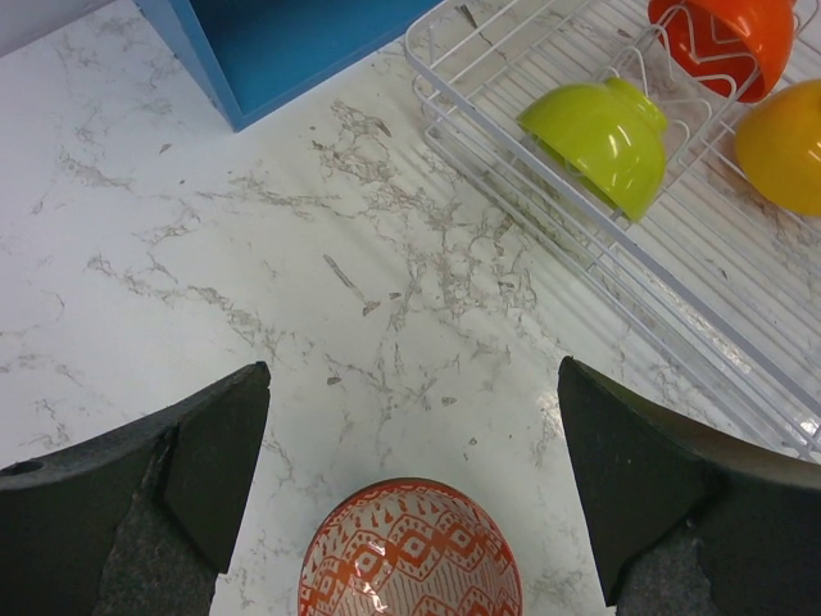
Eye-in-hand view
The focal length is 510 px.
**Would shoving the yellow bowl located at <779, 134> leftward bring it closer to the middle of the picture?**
Yes

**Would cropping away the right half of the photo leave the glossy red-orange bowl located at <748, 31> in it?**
No

